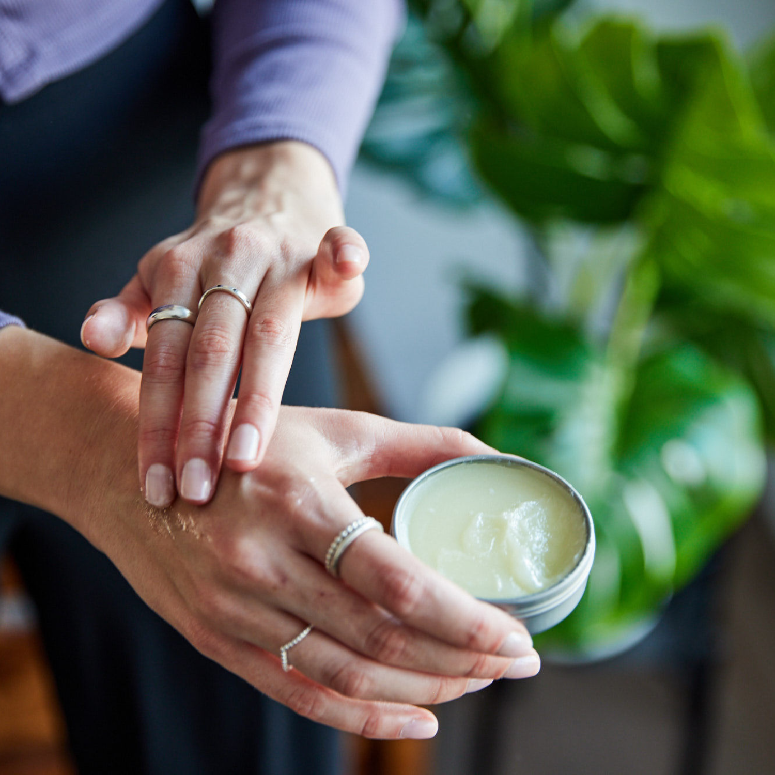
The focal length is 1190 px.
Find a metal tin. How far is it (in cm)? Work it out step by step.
Position in the image: (536, 602)
Edge pixels: (428, 469), (578, 601)
Size in the image = √((578 − 428)² + (601 − 469)²) = 200 px
Actual size ≈ 6.4 cm
Depth = focal length × actual size ÷ size in the image = 1190 × 6.4 ÷ 200 = 38.1 cm
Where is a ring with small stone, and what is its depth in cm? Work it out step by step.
Position in the image: (231, 293)
Edge pixels: (204, 291), (249, 300)
Size in the image = √((249 − 204)² + (300 − 291)²) = 46 px
Actual size ≈ 1.7 cm
Depth = focal length × actual size ÷ size in the image = 1190 × 1.7 ÷ 46 = 44.0 cm
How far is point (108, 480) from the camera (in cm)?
42.2
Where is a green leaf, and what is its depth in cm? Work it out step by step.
Position in the image: (629, 457)
Edge pixels: (480, 290), (691, 575)
Size in the image = √((691 − 480)² + (575 − 290)²) = 355 px
Actual size ≈ 22.2 cm
Depth = focal length × actual size ÷ size in the image = 1190 × 22.2 ÷ 355 = 74.4 cm
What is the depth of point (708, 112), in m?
0.622
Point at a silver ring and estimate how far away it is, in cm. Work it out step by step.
Position in the image: (347, 541)
Edge pixels: (325, 569), (371, 517)
Size in the image = √((371 − 325)² + (569 − 517)²) = 69 px
Actual size ≈ 2.2 cm
Depth = focal length × actual size ÷ size in the image = 1190 × 2.2 ÷ 69 = 37.9 cm
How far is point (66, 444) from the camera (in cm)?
43.5
